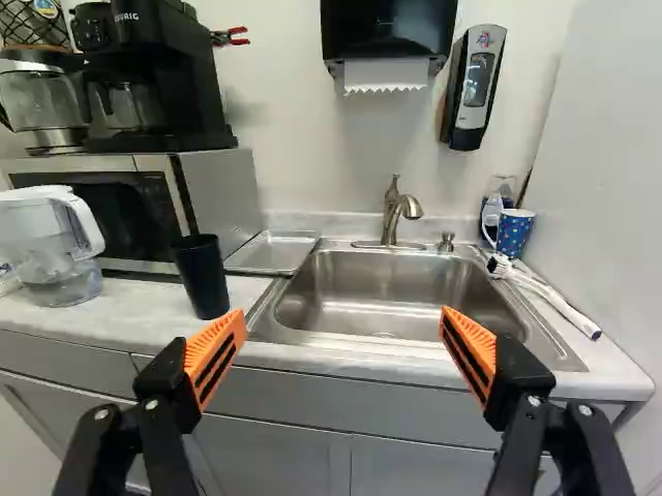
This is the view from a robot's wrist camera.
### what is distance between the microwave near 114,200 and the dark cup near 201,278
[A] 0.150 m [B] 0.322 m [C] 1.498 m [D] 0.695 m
[B]

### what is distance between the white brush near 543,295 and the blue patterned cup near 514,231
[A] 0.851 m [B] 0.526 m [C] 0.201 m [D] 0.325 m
[C]

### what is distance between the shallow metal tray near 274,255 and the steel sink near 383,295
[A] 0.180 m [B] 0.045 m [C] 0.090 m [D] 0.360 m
[D]

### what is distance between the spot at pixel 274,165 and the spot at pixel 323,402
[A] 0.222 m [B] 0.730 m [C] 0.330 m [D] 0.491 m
[B]

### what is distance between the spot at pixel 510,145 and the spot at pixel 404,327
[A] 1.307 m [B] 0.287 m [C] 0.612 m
[C]

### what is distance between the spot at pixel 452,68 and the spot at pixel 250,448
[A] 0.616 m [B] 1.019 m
[B]

